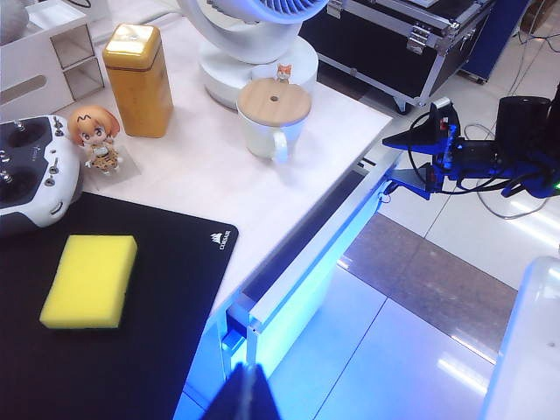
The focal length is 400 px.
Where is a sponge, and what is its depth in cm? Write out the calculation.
Position in the image: (90, 280)
Edge pixels: (77, 328), (100, 235)
Span in the image = sqrt((100 - 77)^2 + (328 - 235)^2) = 96 px
Real span ≈ 10.1 cm
Depth = focal length * real span / span in the image = 400 * 10.1 / 96 = 42.1 cm
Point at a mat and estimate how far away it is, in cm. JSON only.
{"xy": [132, 351], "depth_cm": 40.3}
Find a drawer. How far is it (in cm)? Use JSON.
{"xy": [302, 280], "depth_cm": 49.9}
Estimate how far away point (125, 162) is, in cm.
56.6
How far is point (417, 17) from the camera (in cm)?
156.2
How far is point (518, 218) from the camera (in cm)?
157.2
